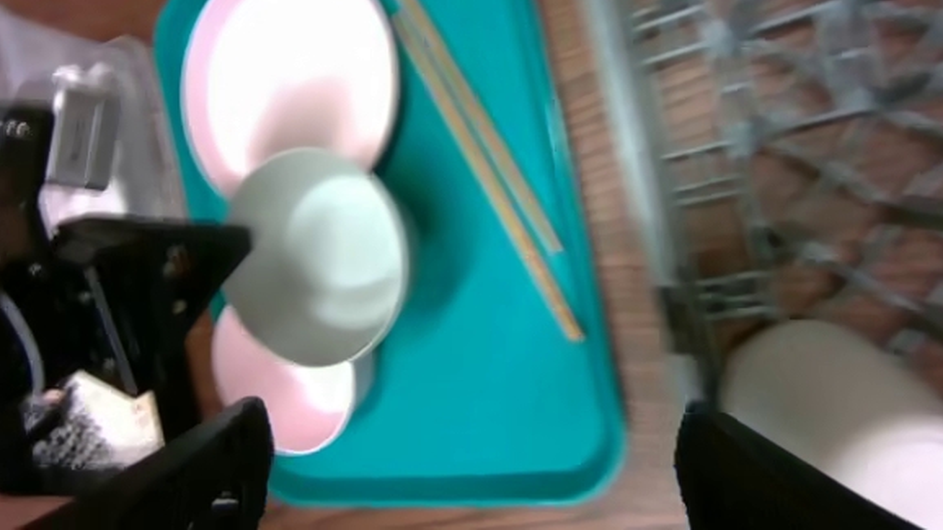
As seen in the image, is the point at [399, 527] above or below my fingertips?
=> Below
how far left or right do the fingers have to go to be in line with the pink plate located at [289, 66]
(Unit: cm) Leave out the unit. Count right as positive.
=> -13.6
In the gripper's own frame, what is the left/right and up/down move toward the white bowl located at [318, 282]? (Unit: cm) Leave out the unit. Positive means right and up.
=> [-9.8, -9.5]
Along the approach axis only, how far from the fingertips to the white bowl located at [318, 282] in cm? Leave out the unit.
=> 21.8
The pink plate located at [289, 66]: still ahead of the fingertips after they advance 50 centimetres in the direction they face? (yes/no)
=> No
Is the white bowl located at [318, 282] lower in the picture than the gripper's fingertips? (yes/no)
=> No
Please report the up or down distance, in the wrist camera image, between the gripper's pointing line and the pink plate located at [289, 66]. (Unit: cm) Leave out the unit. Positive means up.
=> 2.3
